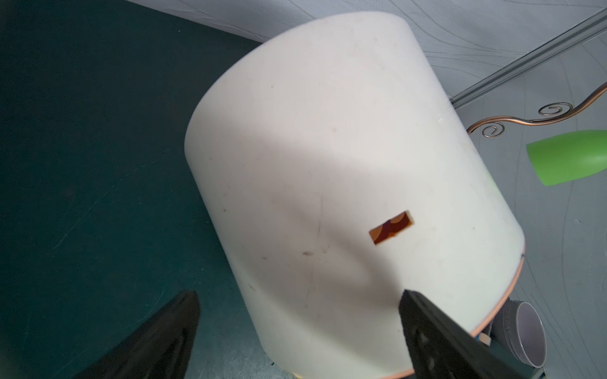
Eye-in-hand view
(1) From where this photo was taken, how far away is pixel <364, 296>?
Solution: around 101mm
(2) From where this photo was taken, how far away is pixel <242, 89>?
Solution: around 111mm
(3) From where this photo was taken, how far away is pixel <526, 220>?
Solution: around 553mm
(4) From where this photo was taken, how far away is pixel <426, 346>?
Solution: around 82mm
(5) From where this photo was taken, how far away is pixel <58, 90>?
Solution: around 245mm
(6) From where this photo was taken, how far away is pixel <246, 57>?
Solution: around 112mm
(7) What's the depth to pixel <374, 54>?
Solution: around 113mm
